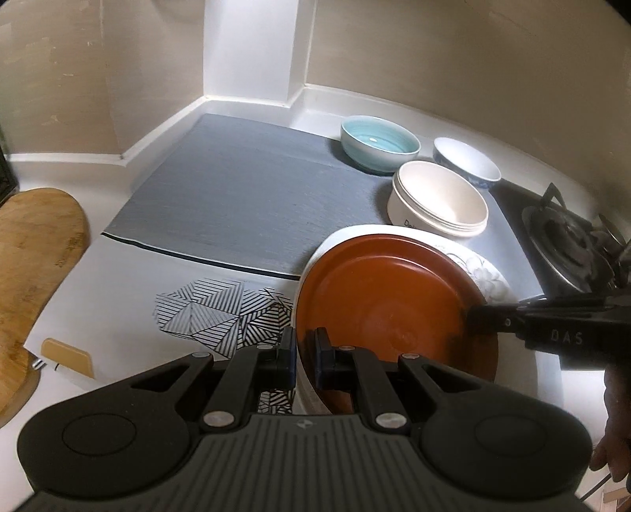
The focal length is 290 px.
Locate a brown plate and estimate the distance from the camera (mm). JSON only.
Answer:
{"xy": [394, 299], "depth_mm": 200}

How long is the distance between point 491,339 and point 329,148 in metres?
0.36

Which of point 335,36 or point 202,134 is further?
point 335,36

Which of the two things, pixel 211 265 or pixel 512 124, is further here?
pixel 512 124

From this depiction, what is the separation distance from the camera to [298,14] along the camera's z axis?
0.33 metres

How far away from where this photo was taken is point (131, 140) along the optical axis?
0.960 ft

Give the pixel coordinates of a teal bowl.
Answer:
(379, 144)

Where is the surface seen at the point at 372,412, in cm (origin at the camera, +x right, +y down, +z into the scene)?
(1.5, 3.5, 6.3)

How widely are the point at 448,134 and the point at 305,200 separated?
1.357ft

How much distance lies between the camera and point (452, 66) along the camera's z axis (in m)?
0.44

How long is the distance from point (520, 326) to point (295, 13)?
0.47m

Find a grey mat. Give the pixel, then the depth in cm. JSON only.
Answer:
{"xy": [237, 197], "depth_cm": 32.8}

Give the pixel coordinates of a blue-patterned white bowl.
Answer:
(467,164)

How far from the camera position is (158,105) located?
320mm

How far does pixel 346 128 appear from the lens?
0.41m

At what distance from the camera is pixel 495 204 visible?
1.295ft

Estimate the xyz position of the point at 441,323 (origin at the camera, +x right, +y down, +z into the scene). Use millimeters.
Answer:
(96, 43, 197)

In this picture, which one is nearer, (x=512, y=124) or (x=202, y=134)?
(x=202, y=134)

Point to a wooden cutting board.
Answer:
[36,256]

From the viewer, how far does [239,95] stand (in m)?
0.43

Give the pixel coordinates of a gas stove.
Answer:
[564, 236]

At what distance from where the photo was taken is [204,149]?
375 mm

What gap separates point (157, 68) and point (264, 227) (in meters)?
0.26
